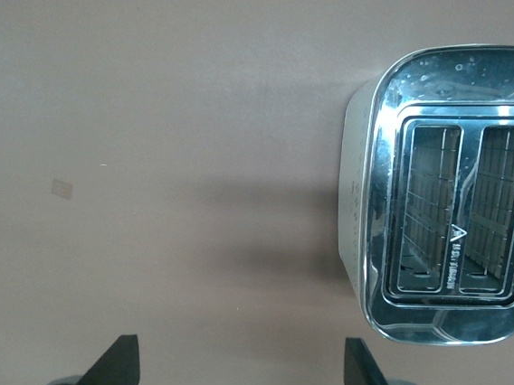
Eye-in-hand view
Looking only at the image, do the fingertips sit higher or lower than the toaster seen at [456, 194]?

Lower.

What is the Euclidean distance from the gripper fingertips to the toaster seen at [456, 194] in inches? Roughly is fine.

8 inches.

